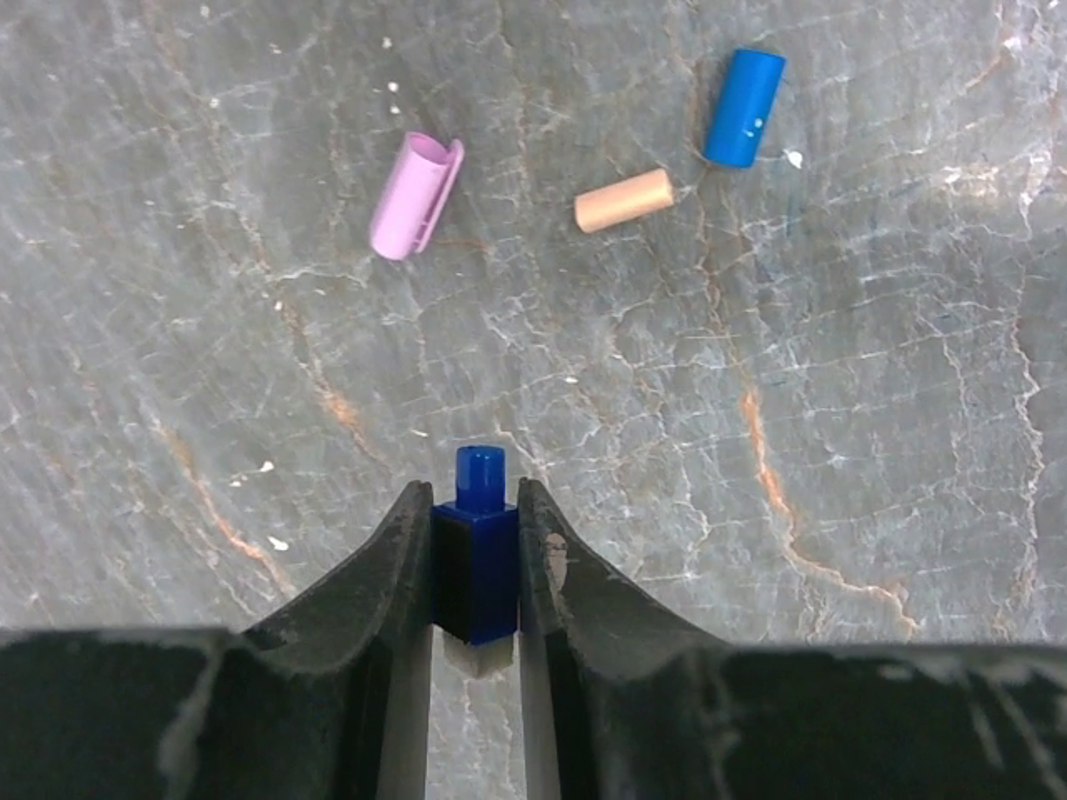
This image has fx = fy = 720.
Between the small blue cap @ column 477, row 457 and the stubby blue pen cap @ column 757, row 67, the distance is 0.147 m.
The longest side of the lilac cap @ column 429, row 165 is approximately 0.041 m.
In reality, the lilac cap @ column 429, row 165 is 0.020 m wide.
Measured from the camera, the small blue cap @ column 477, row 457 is 0.128 m away.
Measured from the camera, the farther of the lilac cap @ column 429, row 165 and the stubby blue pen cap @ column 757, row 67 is the lilac cap.
